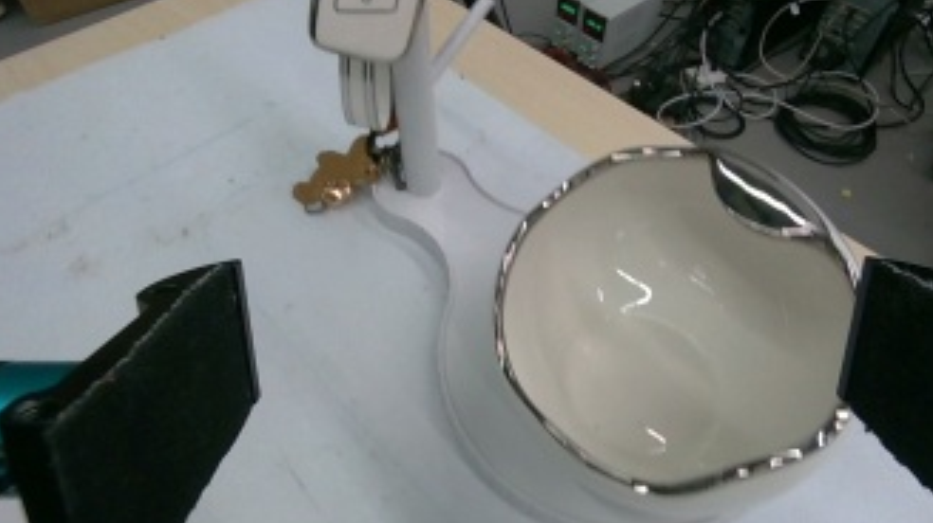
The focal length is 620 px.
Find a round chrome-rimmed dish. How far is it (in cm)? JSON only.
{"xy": [678, 271], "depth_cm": 25.9}
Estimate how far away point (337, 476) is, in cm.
26.4
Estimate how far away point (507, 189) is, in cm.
36.2
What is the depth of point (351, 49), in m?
0.237
